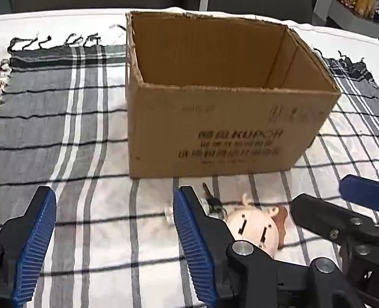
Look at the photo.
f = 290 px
Input: I'm trying to figure out how much farther back pixel 78,208 is than pixel 293,206. Any idea?
Output: About 5.8 inches.
Input: Pick the nearer of pixel 102,257 and pixel 167,3.
Output: Pixel 102,257.
Input: Farther one, the doll-face toy at 257,224 or pixel 52,305?
Output: The doll-face toy at 257,224.
Input: Now find how far pixel 78,208 is from the doll-face toy at 257,224.
Output: About 7.9 inches.
Input: In terms of depth, which comes first from the camera: pixel 141,102 or pixel 281,67?
Output: Pixel 141,102.
Input: what's the real distance pixel 167,3 to pixel 52,305
Output: About 70.6 inches.
